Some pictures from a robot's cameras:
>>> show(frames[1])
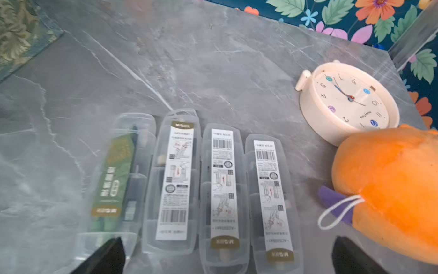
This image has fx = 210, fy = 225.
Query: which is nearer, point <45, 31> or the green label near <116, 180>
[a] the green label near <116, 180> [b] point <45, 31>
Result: [a]
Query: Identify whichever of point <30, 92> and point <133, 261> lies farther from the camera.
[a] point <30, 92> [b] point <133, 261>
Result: [a]
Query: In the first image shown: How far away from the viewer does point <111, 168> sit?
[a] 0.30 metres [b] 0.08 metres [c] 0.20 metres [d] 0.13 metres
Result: [c]
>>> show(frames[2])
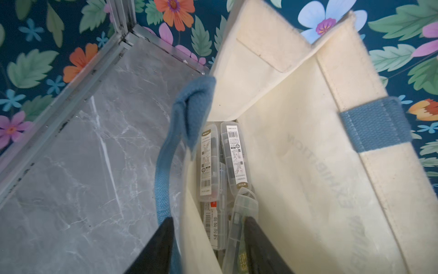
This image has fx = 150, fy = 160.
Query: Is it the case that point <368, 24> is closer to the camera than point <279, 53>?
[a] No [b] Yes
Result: [a]
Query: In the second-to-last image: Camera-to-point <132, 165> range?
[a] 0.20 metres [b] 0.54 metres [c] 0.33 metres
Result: [a]
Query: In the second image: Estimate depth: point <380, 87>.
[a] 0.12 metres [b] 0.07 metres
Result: [a]
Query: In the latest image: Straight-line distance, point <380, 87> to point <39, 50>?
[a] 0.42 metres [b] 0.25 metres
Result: [a]
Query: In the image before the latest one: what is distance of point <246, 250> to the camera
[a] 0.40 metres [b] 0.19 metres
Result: [b]
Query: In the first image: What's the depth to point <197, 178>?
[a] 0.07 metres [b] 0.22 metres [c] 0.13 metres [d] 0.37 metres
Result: [b]
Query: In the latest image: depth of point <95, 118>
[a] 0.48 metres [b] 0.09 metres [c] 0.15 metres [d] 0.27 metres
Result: [d]
